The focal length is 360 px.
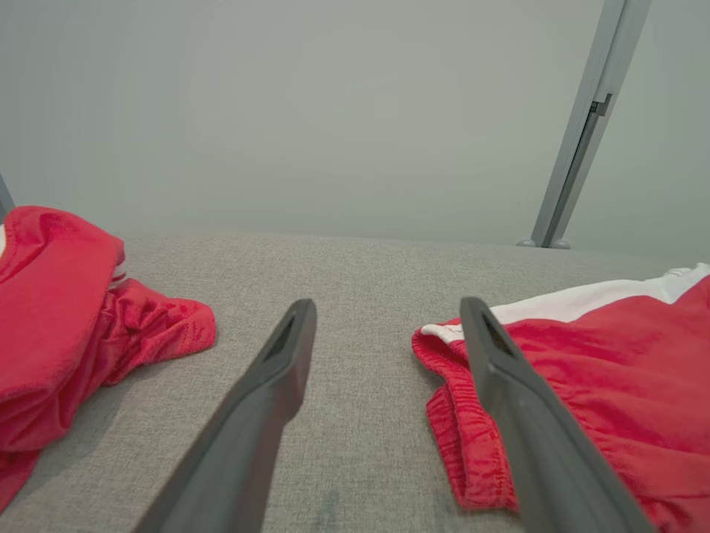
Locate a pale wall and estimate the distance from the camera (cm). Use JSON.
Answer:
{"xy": [295, 110], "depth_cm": 59.1}

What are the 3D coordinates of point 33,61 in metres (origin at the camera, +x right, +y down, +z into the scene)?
(-0.481, -0.308, 0.587)

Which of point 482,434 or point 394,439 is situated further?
point 394,439

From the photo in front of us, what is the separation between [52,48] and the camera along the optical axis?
0.576 meters

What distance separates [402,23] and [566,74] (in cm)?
25.7

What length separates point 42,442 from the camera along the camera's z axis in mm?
167

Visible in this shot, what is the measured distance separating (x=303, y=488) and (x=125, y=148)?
672mm

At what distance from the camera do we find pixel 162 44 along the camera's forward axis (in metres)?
0.561

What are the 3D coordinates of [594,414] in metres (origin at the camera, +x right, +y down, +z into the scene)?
(0.106, 0.066, 0.146)

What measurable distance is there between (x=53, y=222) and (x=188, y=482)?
0.259m

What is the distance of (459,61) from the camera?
1.744ft

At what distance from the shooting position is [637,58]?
0.504m

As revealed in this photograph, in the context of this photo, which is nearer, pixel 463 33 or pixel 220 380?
pixel 220 380

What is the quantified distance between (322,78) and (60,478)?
21.74 inches

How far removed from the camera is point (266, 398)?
7.3 cm

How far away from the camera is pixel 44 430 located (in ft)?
0.545

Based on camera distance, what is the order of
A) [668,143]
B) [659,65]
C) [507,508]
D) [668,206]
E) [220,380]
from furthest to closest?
[668,206] → [668,143] → [659,65] → [220,380] → [507,508]

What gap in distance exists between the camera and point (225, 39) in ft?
1.804
